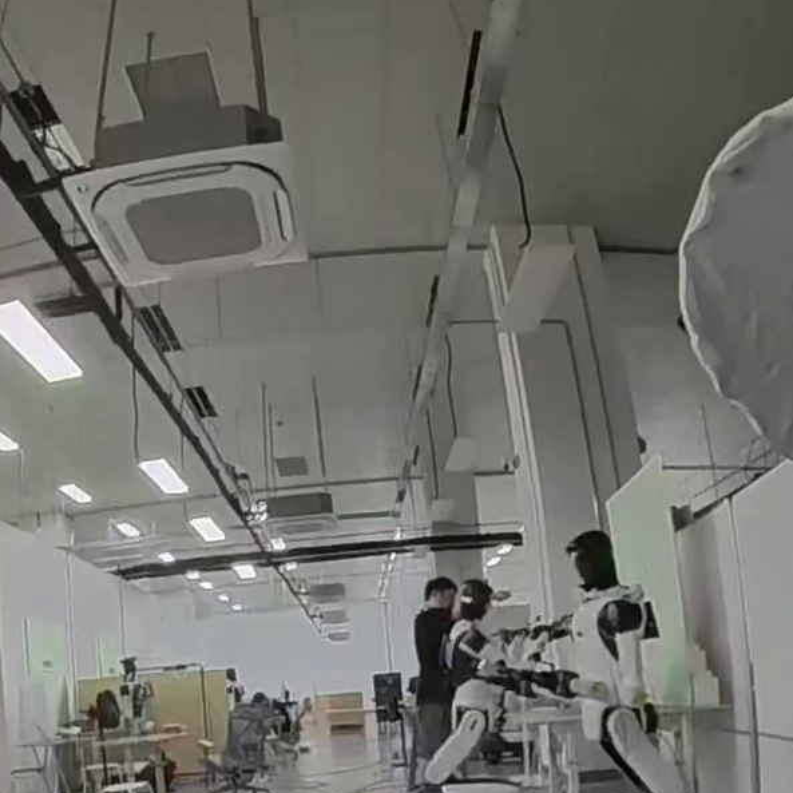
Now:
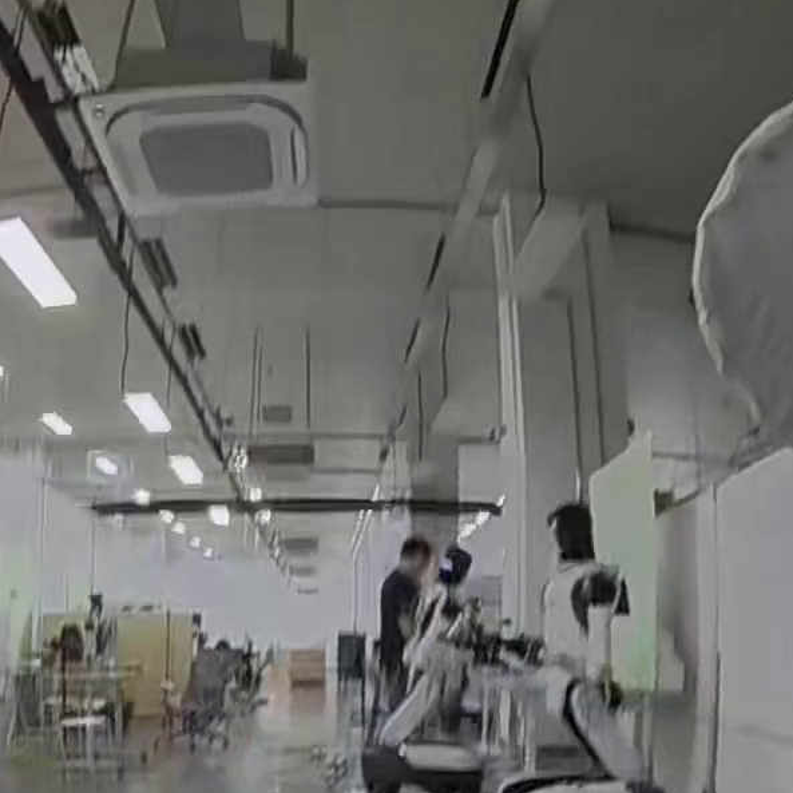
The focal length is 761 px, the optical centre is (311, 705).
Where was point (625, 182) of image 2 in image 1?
[608, 204]
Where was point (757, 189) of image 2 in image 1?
[733, 207]
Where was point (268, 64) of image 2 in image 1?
[243, 128]
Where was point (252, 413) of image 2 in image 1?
[266, 467]
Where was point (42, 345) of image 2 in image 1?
[53, 419]
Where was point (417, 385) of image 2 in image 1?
[427, 424]
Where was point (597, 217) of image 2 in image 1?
[585, 241]
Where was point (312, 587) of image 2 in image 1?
[343, 633]
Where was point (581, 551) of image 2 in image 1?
[603, 578]
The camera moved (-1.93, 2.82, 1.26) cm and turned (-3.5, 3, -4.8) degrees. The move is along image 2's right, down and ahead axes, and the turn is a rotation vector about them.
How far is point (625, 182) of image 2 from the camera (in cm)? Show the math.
Match in image 1: (608, 204)
Lens distortion: too large to triangulate
Estimated depth ~ 530.7 cm
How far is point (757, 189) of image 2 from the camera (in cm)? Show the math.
Match in image 1: (733, 207)
Lens distortion: too large to triangulate
Estimated depth ~ 100.2 cm
